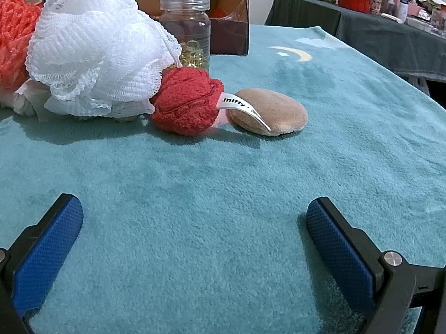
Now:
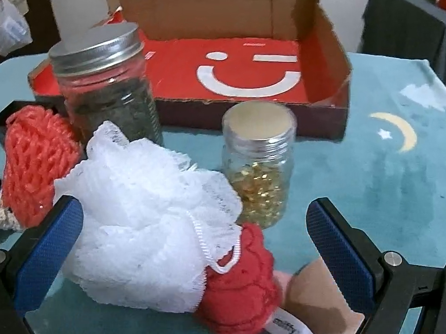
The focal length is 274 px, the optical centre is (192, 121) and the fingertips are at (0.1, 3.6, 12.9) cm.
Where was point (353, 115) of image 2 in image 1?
[255, 46]
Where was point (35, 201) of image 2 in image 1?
[9, 49]
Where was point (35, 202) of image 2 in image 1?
[8, 50]
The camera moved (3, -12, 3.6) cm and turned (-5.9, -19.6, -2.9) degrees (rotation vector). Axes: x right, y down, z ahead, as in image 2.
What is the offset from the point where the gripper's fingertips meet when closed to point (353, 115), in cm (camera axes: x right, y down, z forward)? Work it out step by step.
In image 1: (255, 46)
Lens distortion: significant, but it mostly cancels in the depth
With the camera's turn undone = (255, 46) rotated by (5.9, 19.6, 2.9) degrees = (378, 6)
Parallax in y = 6 − 115 = -109 px
Pixels from centre = 6 − 121 = -115 px
Depth = (focal length × move down − pixels from centre × move ahead) ÷ parallax = (274 × (-12) − (-115) × 3.6) ÷ (-109) = (-3288 − (-414)) ÷ (-109) = -2874 ÷ (-109) = 26.4 cm
Right of the camera ≈ 17.8 cm
Down from the camera ≈ -0.7 cm
From the fingertips = (right, down, depth) − fingertips = (17.8, -0.7, 26.4) − (0.1, 3.6, 12.9) = (17.7, -4.3, 13.5) cm
Is that point where the fingertips would close? no
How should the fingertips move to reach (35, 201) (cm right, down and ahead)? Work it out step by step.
In image 1: (9, 49)
Lens distortion: too large to triangulate
Depth by eye ≈ 14.0 cm
Right of the camera ≈ -9.5 cm
Down from the camera ≈ 4.9 cm
From the fingertips = (right, down, depth) − fingertips = (-9.5, 4.9, 14.0) − (0.1, 3.6, 12.9) = (-9.6, 1.3, 1.1) cm
Is that point where the fingertips would close? no
